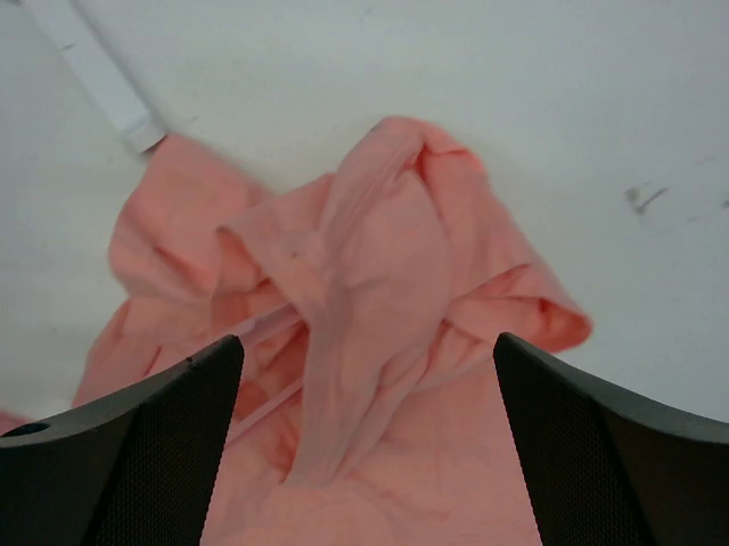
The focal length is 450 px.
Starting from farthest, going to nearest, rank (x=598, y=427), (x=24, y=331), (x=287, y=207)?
(x=24, y=331) > (x=287, y=207) > (x=598, y=427)

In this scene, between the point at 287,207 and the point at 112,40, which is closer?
the point at 287,207

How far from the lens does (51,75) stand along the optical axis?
34.8 centimetres

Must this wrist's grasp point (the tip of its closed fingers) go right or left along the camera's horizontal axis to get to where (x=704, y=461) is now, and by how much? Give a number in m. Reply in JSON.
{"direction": "right", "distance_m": 0.043}

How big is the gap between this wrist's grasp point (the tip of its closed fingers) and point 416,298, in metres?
0.123

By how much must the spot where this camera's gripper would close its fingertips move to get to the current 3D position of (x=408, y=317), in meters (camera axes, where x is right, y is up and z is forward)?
(0.022, -0.005, 0.120)

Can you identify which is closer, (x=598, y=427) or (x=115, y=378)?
(x=598, y=427)

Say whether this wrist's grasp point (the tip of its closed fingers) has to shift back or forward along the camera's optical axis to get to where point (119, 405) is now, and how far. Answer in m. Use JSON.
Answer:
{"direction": "back", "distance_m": 0.061}

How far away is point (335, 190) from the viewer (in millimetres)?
277

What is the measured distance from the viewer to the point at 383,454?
34.3 centimetres

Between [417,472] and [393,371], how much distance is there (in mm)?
106

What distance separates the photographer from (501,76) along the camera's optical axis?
36.5cm

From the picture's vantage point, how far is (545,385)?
0.352 feet

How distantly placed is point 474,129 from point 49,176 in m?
0.337

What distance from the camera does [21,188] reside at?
0.343 meters

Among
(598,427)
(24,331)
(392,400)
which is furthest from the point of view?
(24,331)

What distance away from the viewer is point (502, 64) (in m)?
0.366

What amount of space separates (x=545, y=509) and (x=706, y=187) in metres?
0.377

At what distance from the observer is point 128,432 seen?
0.079 meters

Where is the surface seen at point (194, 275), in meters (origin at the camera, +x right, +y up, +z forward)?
(-0.125, 0.003, 0.312)

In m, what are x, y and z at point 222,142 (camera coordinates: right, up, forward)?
(-0.119, 0.109, 0.352)

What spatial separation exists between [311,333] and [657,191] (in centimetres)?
31.1

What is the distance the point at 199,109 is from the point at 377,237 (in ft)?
0.637

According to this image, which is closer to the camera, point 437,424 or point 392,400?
point 392,400

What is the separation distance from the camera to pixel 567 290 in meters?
0.361

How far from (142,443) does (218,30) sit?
14.42 inches

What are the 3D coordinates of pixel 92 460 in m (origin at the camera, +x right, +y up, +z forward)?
(-0.044, -0.028, 0.070)
